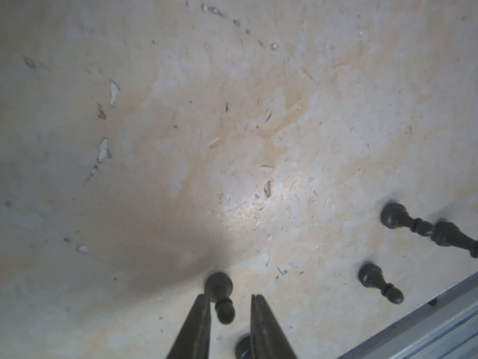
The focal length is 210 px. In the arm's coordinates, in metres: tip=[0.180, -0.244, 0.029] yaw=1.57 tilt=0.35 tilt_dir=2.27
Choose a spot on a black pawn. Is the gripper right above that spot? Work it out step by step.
Black pawn: pixel (219, 286)
Going straight down, the gripper lands at: (214, 276)
Error right in the picture ≈ 0.002 m
Error up in the picture ≈ -0.004 m
Picture right, in the arm's axes = (cos(yaw), sin(yaw)) = (cos(1.57), sin(1.57)) = (0.001, 1.000)
Picture up, in the arm's axes = (-sin(yaw), cos(yaw)) = (-1.000, 0.001)
Move = error right · picture right + error up · picture up = 0.002 · (0.001, 1.000) + (-0.004) · (-1.000, 0.001) = (0.004, 0.002) m
Target = tip + move = (0.180, -0.244) + (0.004, 0.002) = (0.184, -0.242) m
Length of the move = √(0.004² + 0.002²) = 0.004 m
Lined up (within 0.02 m)? 0.004 < 0.02, so yes
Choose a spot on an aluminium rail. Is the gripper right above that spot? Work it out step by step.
Aluminium rail: pixel (451, 325)
Going straight down, the gripper lands at: (214, 276)
Error right in the picture ≈ 0.213 m
Error up in the picture ≈ -0.090 m
Picture right, in the arm's axes = (cos(yaw), sin(yaw)) = (cos(1.57), sin(1.57)) = (0.001, 1.000)
Picture up, in the arm's axes = (-sin(yaw), cos(yaw)) = (-1.000, 0.001)
Move = error right · picture right + error up · picture up = 0.213 · (0.001, 1.000) + (-0.090) · (-1.000, 0.001) = (0.090, 0.213) m
Target = tip + move = (0.180, -0.244) + (0.090, 0.213) = (0.270, -0.031) m
Length of the move = √(0.090² + 0.213²) = 0.231 m
Lined up (within 0.02 m)? 0.231 ≥ 0.02, so no
